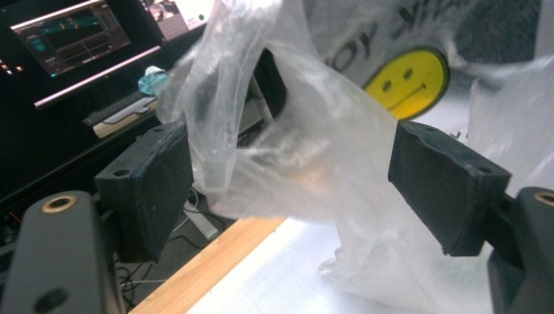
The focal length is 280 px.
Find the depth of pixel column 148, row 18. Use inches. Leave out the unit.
53.5
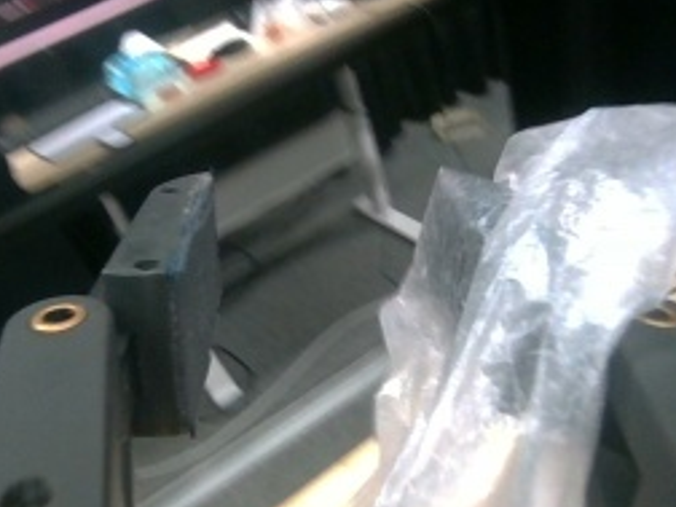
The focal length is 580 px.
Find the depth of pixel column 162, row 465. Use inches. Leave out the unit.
54.7
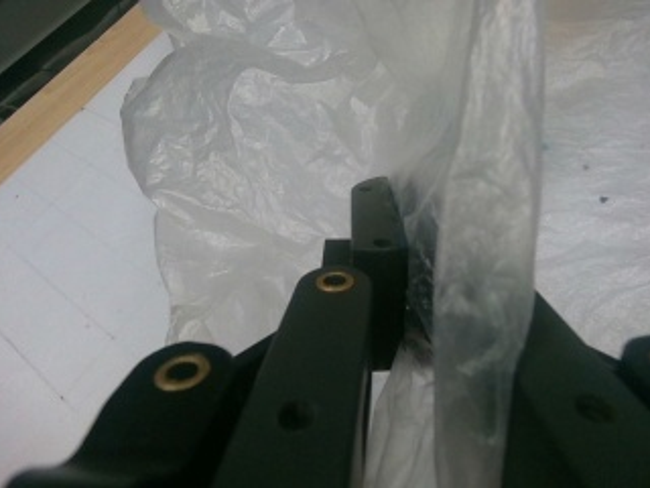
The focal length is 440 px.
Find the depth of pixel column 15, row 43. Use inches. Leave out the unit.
53.4
